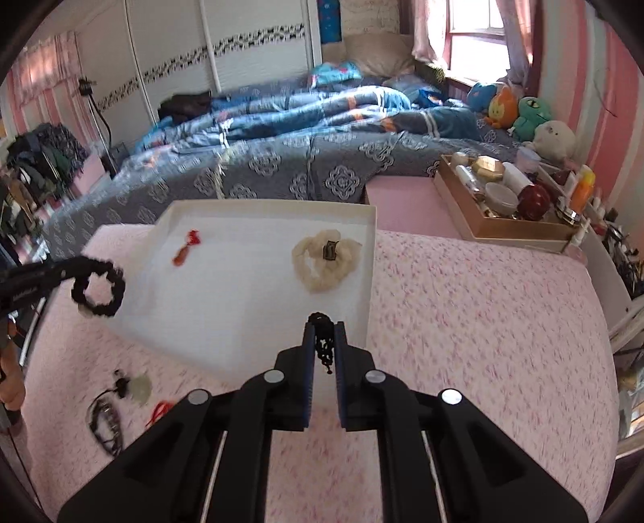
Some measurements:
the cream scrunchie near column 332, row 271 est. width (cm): 6.9
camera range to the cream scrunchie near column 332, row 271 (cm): 26.7
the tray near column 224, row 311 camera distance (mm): 257
